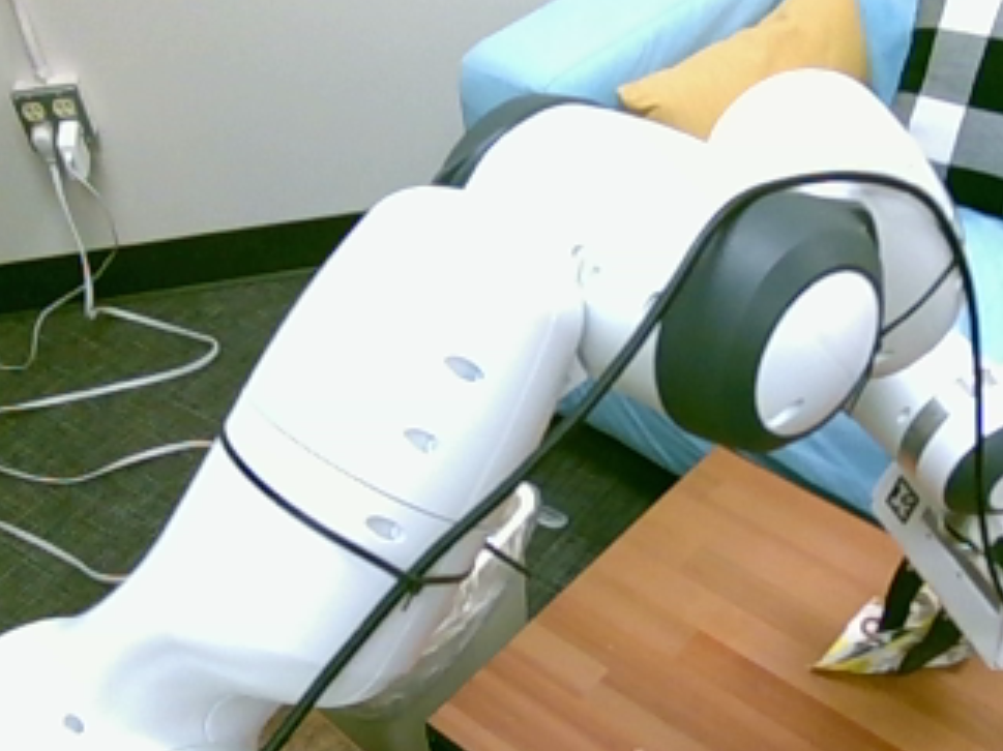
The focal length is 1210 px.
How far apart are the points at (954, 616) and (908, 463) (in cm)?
20.0
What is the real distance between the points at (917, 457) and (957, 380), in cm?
5.8
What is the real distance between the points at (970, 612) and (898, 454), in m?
0.184
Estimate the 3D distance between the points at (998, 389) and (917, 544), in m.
0.226
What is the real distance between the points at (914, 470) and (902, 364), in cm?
22.4
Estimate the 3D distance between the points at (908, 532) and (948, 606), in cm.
7.2
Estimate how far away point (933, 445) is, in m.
0.811
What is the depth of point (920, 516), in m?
1.000
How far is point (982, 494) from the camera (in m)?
0.806
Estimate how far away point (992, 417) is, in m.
0.794
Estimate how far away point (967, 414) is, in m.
0.800
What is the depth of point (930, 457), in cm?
81.4
